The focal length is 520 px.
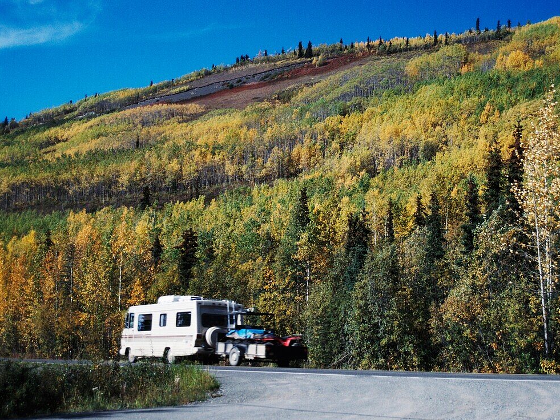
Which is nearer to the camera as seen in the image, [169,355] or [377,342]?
[169,355]

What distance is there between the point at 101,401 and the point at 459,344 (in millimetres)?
27566

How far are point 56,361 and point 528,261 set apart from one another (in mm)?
31727

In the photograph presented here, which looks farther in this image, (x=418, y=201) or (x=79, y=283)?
(x=418, y=201)

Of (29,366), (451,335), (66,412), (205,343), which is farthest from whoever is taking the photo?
(451,335)

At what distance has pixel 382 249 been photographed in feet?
157

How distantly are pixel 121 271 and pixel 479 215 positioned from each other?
39.7 m

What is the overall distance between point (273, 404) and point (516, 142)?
5680 centimetres

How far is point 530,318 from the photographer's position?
28426mm

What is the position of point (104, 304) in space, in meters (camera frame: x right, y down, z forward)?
(-18.22, 9.79, 53.87)

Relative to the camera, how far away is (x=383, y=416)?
994 centimetres

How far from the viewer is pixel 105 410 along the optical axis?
13.3 metres

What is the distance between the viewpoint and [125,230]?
7254cm

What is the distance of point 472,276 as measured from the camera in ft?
120

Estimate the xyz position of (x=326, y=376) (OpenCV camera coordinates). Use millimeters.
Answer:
(1394, 4977, 15541)

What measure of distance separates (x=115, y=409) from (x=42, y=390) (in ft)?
9.70

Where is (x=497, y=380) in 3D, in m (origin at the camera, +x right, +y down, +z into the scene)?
(5.47, 4.28, 13.14)

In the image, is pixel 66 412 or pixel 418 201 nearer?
pixel 66 412

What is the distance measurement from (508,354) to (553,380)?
1847 centimetres

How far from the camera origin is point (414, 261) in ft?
173

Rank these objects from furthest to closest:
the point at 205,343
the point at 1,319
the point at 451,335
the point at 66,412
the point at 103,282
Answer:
the point at 1,319
the point at 103,282
the point at 451,335
the point at 205,343
the point at 66,412

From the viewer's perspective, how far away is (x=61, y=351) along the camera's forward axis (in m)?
59.5

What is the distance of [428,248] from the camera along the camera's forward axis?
5680 cm
